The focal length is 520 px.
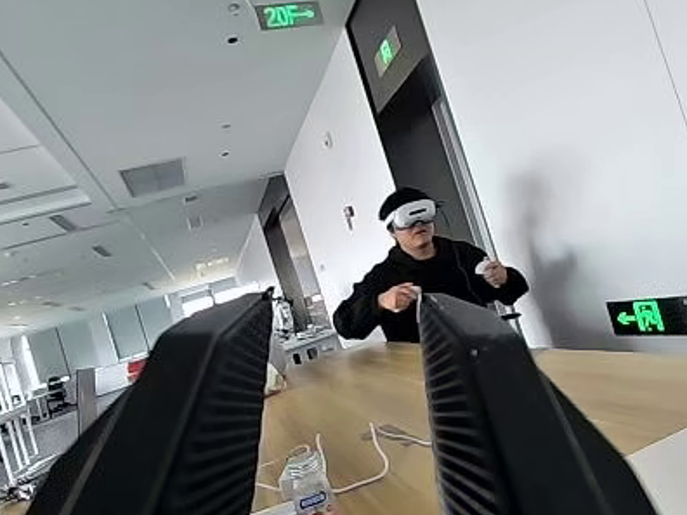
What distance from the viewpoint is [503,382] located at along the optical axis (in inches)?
2.49

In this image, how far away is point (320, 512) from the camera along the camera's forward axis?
0.547 metres

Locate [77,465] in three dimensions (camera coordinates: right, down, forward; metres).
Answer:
(-0.030, 0.024, 0.060)

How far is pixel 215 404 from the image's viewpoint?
6.7 cm

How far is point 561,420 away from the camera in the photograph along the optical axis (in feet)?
0.197

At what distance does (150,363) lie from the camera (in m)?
0.069

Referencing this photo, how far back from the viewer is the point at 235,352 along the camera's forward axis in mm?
75

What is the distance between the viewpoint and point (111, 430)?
2.41 inches

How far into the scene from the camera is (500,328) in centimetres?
7.3

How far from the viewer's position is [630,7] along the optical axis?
118.2 centimetres
